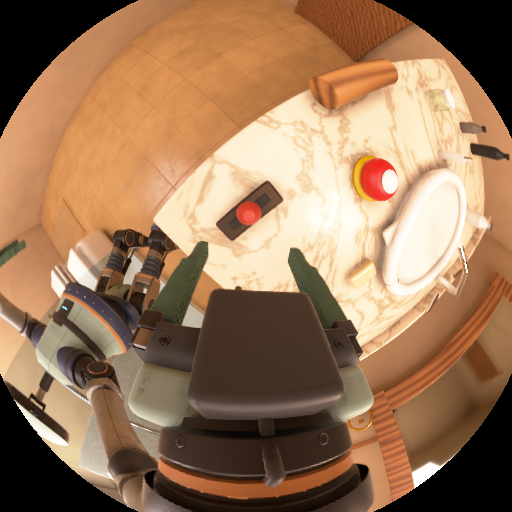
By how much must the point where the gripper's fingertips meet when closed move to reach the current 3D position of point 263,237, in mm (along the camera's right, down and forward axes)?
(22, -33, 175)

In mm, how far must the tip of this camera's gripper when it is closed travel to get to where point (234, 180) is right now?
184

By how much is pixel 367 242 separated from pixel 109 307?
0.786 metres

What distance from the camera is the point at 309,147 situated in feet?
0.861

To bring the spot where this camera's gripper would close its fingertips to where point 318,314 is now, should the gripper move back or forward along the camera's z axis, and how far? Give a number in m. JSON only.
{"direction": "back", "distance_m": 0.075}

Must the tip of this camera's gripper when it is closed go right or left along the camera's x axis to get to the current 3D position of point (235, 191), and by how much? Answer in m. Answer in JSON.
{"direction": "left", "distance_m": 0.031}

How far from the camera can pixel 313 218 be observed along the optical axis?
32.8cm

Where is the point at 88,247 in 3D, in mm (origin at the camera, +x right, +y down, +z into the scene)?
(-1385, -70, 915)

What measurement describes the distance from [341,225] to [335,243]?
0.144 ft

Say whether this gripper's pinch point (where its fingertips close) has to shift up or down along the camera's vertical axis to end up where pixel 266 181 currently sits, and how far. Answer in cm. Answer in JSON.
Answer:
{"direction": "up", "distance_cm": 12.7}

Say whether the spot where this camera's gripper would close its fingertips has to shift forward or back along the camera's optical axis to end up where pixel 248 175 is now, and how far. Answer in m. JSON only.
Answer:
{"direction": "forward", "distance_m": 0.118}

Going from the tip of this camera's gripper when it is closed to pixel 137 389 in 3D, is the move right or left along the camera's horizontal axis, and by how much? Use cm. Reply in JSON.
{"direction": "left", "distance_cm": 2.9}

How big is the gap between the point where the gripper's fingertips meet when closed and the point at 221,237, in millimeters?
186

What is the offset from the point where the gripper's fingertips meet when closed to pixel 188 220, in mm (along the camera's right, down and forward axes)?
(-129, -68, 151)

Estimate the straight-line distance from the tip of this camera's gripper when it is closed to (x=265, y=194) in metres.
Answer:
0.158

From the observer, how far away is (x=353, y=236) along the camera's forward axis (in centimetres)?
34.9

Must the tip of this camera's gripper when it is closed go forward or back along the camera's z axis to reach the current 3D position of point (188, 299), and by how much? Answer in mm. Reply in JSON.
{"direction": "back", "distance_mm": 67}

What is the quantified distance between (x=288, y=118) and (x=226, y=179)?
0.168 metres

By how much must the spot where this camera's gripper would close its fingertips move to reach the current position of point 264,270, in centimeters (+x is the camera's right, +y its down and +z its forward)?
(2.6, 3.7, 21.1)

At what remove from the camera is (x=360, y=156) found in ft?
0.870
